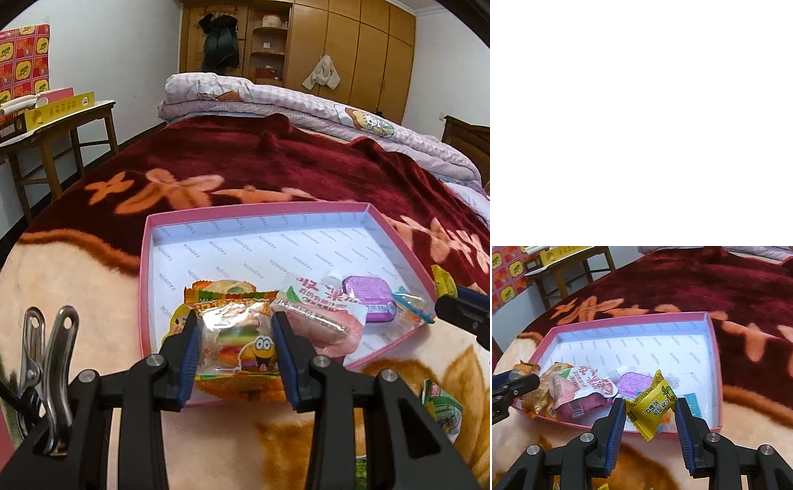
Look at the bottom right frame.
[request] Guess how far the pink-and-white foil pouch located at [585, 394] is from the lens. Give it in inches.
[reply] 7.0 in.
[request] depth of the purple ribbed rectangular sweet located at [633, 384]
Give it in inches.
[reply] 8.0 in.
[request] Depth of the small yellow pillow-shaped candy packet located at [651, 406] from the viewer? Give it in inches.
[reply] 4.8 in.
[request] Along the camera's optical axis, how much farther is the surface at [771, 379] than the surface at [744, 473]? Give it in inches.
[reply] 4.7 in.
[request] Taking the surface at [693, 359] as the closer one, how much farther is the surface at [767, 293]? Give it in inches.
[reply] 4.2 in.
